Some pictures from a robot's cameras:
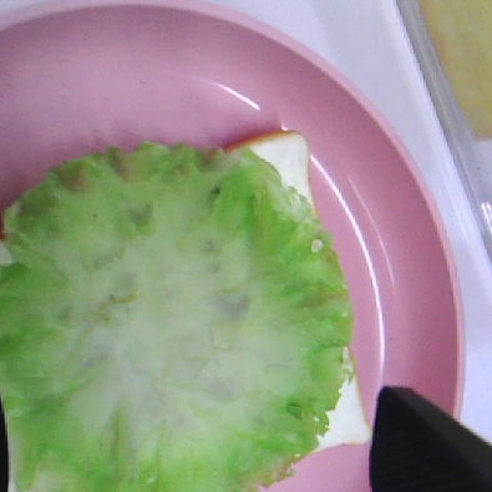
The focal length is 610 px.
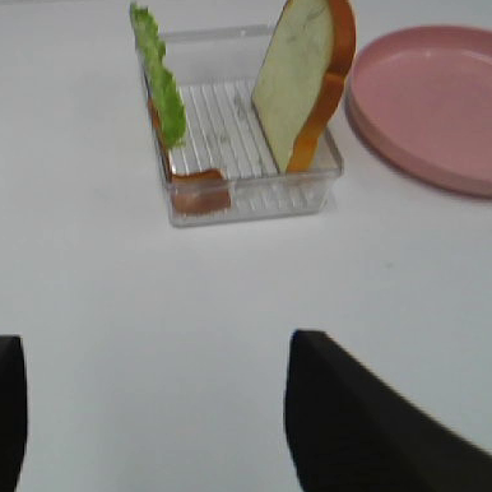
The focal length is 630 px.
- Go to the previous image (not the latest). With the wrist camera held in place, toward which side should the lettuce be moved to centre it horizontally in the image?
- right
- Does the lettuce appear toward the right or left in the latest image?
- left
